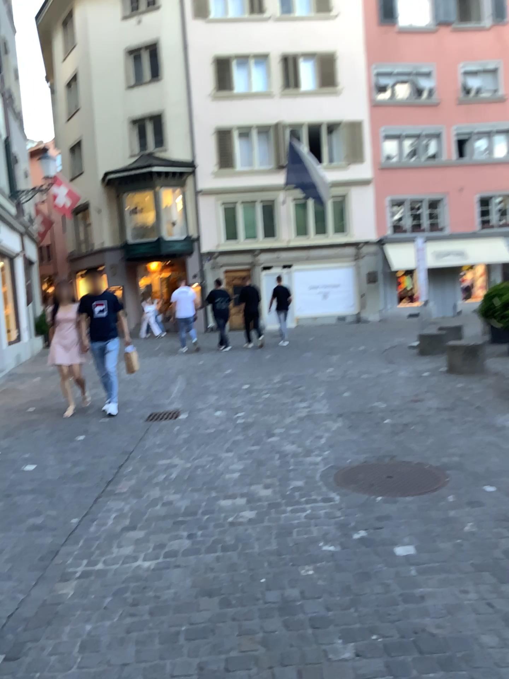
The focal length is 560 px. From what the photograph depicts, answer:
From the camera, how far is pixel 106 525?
10.7ft

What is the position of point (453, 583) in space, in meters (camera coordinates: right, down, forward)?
(0.83, 1.04, 2.33)

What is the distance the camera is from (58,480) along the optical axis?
4145mm

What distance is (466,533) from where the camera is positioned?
279 cm

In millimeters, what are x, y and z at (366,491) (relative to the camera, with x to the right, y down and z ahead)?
(691, 973, 3449)

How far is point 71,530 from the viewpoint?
10.6ft

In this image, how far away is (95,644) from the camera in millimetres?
2145

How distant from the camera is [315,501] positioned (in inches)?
132

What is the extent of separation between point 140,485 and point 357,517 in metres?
1.61

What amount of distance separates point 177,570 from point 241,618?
0.53m

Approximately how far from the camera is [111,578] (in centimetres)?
264

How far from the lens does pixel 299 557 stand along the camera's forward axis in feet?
8.74

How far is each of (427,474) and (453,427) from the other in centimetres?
111

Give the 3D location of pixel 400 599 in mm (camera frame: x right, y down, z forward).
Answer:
(585, 1064, 2236)

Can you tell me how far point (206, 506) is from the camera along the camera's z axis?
342 centimetres
